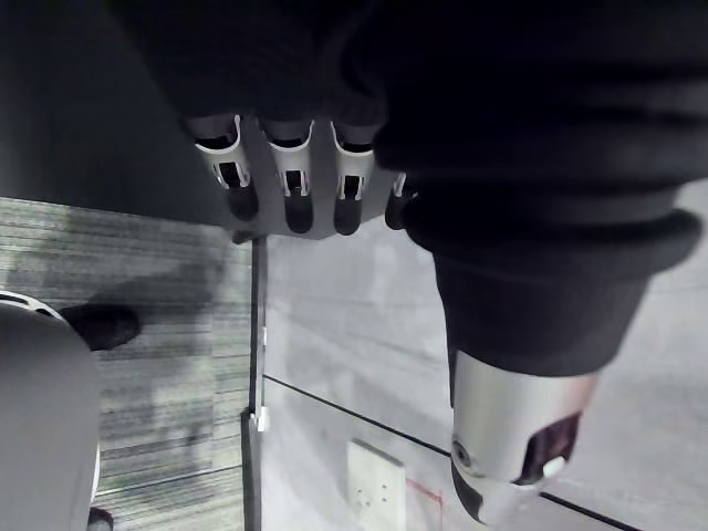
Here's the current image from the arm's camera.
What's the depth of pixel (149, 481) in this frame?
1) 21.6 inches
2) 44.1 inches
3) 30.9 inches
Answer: 1
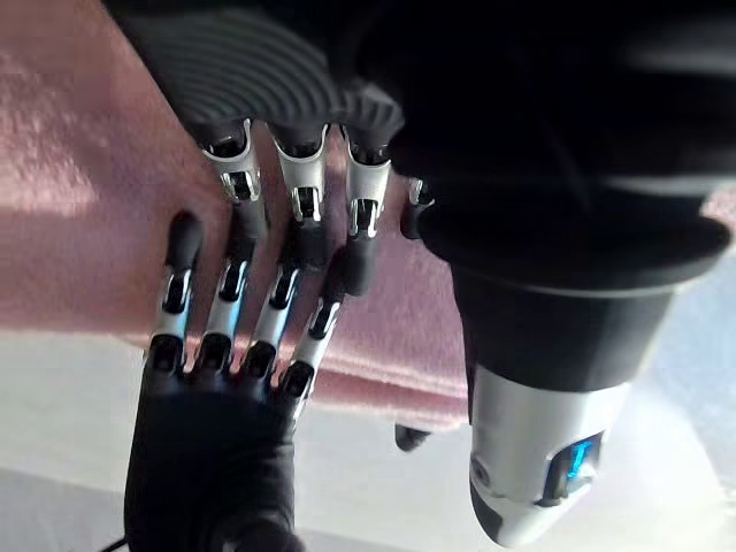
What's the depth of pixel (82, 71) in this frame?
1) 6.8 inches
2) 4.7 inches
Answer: 2
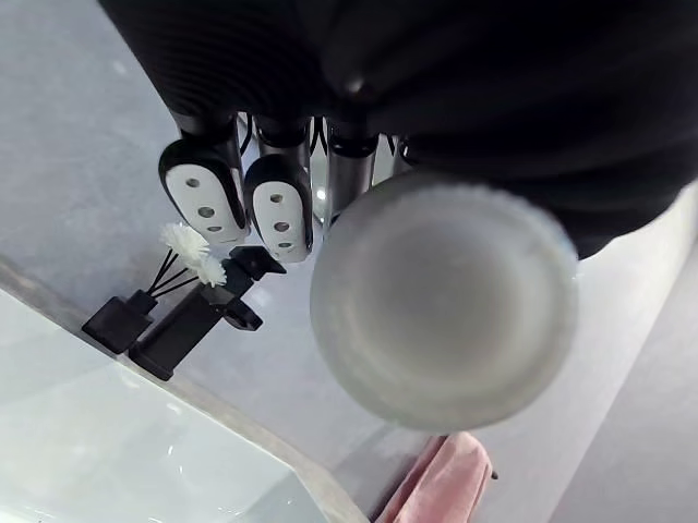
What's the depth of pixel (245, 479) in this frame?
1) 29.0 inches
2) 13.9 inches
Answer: 2
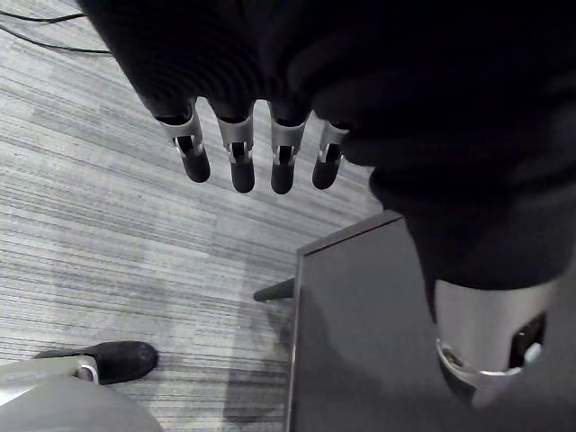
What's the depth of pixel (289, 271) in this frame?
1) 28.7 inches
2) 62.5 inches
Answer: 1
